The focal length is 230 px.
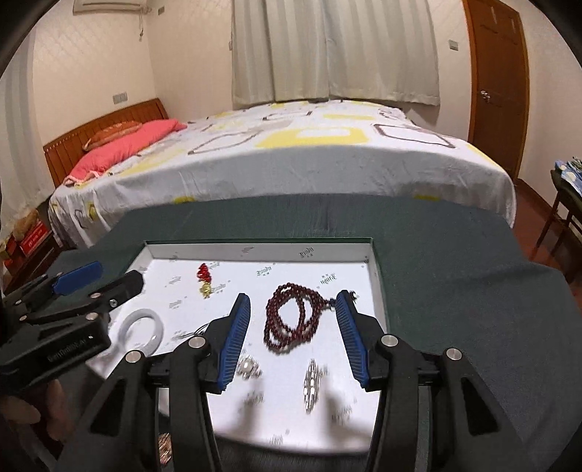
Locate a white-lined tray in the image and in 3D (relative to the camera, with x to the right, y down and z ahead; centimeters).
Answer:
[261, 250], at (-3.6, 1.8, 27.0)

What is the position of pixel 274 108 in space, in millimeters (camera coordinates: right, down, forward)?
(-109, -857, 1339)

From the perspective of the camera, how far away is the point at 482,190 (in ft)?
1.179

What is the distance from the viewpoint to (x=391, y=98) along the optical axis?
132.5 centimetres

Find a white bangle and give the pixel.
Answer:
(140, 327)

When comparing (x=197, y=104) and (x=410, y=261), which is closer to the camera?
(x=410, y=261)

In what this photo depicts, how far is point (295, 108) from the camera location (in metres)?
1.237

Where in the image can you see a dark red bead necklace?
(292,317)

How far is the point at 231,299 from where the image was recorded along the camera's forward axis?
0.779 feet

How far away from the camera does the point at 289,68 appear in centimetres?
135.3

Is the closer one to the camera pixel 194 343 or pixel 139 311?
pixel 194 343

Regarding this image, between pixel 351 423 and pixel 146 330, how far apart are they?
23.3 cm

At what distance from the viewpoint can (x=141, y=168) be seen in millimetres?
613

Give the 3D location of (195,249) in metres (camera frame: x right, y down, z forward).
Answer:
(-0.130, 0.018, 0.287)

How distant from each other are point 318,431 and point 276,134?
623 millimetres

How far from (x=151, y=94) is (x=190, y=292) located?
235.2cm

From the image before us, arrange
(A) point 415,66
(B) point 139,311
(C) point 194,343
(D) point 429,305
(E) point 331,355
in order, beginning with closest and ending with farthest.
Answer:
(C) point 194,343, (E) point 331,355, (D) point 429,305, (B) point 139,311, (A) point 415,66

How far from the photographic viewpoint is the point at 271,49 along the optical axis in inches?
49.69

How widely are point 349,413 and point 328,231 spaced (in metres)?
0.255

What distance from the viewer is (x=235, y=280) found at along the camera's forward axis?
0.850ft
